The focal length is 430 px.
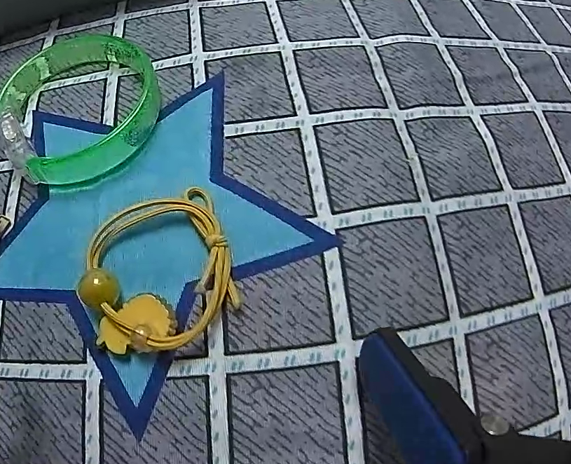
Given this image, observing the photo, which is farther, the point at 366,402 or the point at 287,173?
the point at 287,173

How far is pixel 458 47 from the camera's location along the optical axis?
0.621 ft

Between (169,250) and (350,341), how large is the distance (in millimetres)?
66

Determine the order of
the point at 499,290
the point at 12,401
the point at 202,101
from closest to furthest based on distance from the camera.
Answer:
the point at 12,401 → the point at 499,290 → the point at 202,101

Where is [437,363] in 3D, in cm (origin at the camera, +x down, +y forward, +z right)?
(4.1, 12.8, 5.0)

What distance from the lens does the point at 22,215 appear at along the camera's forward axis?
14.1 cm

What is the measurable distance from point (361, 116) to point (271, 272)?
0.240 feet

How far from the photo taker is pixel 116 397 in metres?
0.117

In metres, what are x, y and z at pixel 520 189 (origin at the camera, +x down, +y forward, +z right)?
(-0.015, 0.157, 0.097)

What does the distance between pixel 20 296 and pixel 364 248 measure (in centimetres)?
11.9

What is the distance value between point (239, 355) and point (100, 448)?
52mm

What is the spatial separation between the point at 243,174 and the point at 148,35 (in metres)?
0.092

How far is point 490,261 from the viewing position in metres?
0.144

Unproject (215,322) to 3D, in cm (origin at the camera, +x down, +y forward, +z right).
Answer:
(2.8, 13.0, -2.1)

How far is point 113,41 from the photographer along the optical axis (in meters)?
0.164

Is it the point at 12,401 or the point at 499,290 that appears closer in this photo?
the point at 12,401

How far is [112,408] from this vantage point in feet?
0.380

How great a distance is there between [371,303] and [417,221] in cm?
3.5

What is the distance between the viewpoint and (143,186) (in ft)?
0.490

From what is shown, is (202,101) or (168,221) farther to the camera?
(202,101)

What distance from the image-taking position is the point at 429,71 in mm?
180

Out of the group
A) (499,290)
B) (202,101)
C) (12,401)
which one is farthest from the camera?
(202,101)

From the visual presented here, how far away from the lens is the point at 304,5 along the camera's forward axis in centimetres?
19.7
